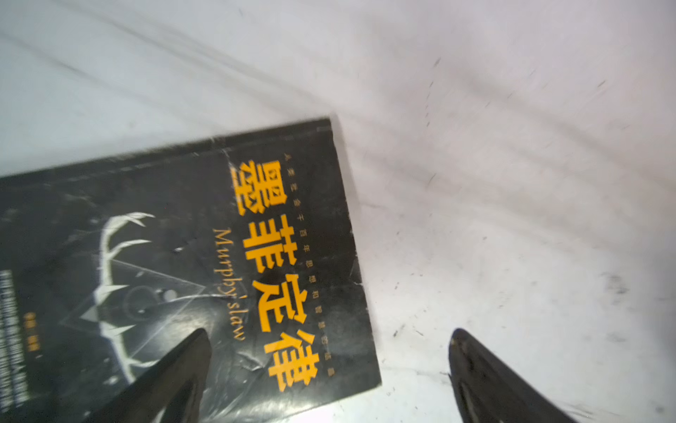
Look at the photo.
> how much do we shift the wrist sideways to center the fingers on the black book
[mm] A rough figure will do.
Left by 90 millimetres
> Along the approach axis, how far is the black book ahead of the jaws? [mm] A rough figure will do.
40 millimetres
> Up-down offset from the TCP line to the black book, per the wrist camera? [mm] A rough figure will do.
Up by 18 millimetres
